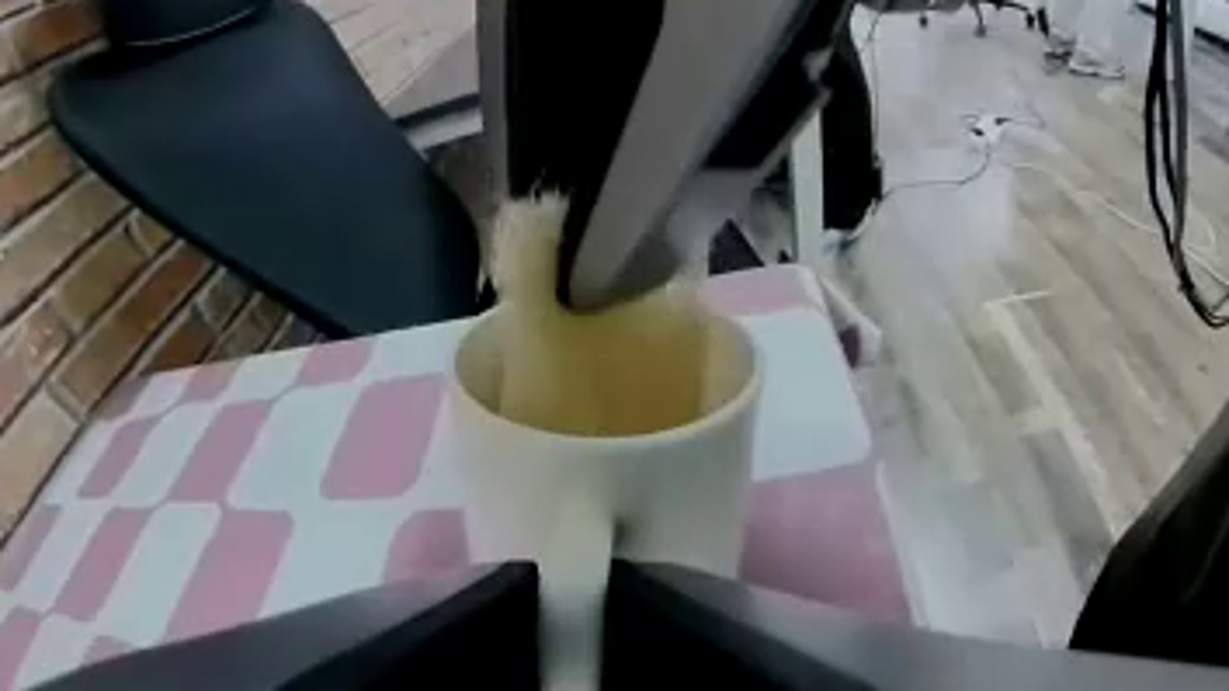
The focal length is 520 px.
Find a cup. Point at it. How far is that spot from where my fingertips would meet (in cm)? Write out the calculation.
Where the fingertips would meet: pixel (603, 553), depth ~ 11.0 cm
Cup: pixel (564, 505), depth ~ 11.4 cm
Ahead = object depth - fingertip depth = 11.4 - 11.0 = 0.4 cm
Right of the fingertips ~ -0.9 cm
Down from the fingertips ~ -1.0 cm
Distance = sqrt(ahead**2 + right**2 + down**2) = sqrt(0.4**2 + (-0.9)**2 + (-1.0)**2) = 1.4 cm
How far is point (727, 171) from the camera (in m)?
0.10
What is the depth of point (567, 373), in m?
0.14
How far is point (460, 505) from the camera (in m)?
0.23
